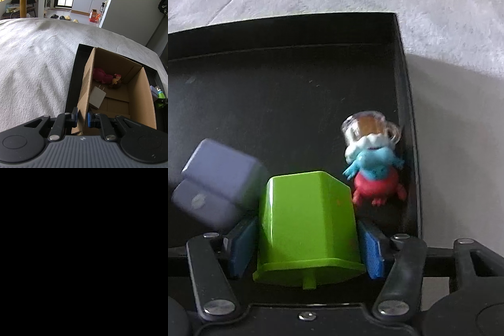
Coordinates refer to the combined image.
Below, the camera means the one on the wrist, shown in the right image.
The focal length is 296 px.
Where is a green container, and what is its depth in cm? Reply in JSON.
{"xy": [307, 223], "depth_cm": 11.8}
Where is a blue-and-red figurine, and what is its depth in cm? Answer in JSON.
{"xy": [372, 164], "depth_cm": 17.1}
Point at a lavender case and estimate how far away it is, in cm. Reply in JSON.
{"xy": [218, 183], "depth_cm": 15.8}
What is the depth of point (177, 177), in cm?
21.5
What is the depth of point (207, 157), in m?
0.167
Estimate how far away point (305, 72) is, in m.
0.247
